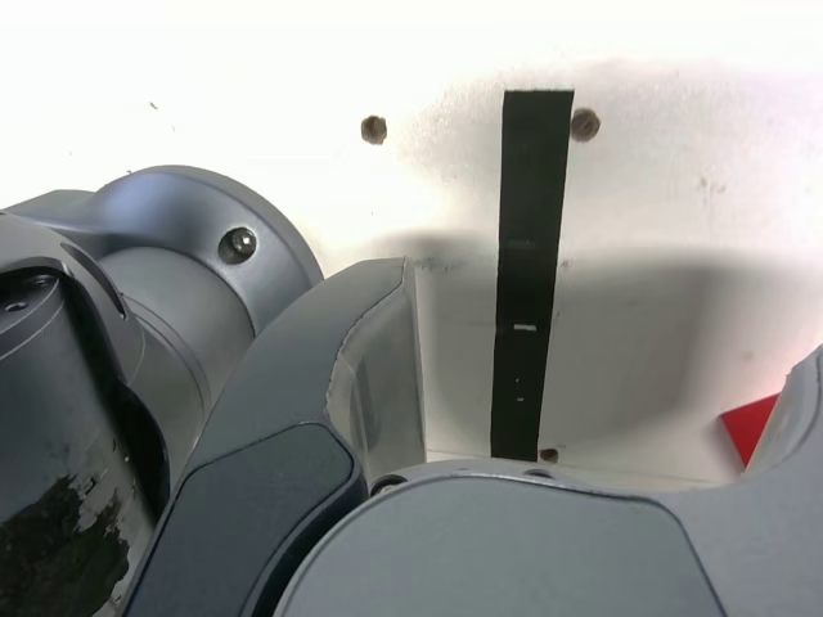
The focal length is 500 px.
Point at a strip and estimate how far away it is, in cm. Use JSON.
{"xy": [530, 257], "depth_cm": 17.2}
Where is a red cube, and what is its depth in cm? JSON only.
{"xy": [750, 427], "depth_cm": 18.7}
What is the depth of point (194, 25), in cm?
15.5
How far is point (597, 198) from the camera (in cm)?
15.8
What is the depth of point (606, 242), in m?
0.165
